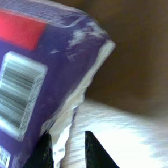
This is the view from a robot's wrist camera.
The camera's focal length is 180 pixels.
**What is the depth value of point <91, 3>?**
114 mm from the camera.

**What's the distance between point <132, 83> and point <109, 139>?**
About 42 mm.

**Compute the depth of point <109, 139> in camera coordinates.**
Approximately 128 mm.

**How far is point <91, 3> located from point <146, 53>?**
My estimate is 45 mm.

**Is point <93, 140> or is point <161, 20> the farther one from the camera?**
That would be point <161, 20>.

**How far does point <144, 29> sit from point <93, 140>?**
They're about 71 mm apart.

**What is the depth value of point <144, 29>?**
111 mm or so.

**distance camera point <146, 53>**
Roughly 113 mm.

